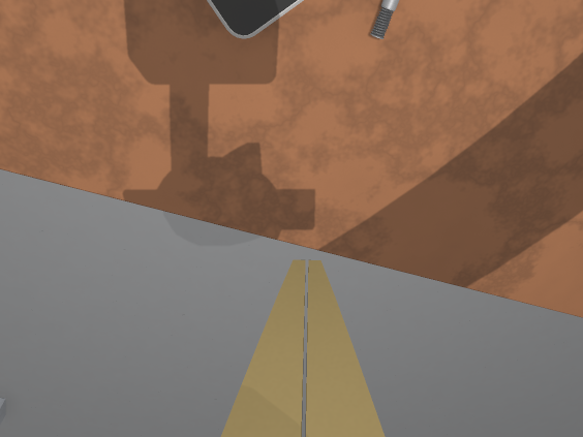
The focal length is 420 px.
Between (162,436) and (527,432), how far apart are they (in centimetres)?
198.0

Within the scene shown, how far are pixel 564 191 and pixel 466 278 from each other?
0.10m

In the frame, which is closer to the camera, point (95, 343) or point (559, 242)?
point (559, 242)

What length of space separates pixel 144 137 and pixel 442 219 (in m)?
0.21

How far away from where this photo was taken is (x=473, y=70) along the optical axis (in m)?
0.25

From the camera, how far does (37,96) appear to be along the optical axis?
0.24 meters

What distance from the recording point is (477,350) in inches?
74.47

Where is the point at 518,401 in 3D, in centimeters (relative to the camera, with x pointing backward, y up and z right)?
(-214.6, -94.2, 116.8)

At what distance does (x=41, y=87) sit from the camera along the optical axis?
0.24 meters

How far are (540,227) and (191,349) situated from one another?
1672mm

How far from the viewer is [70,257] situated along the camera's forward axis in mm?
1474

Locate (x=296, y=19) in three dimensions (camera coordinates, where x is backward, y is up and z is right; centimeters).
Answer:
(-22.7, 10.6, 0.2)

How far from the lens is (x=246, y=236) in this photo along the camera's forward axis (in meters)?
1.46

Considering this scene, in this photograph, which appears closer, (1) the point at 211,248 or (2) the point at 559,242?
(2) the point at 559,242

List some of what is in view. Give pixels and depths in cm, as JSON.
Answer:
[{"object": "bolt", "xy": [391, 2], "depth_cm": 21.5}]

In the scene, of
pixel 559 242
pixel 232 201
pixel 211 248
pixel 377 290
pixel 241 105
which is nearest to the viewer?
pixel 241 105

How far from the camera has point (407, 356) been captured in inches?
74.32

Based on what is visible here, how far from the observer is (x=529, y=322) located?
5.919 ft
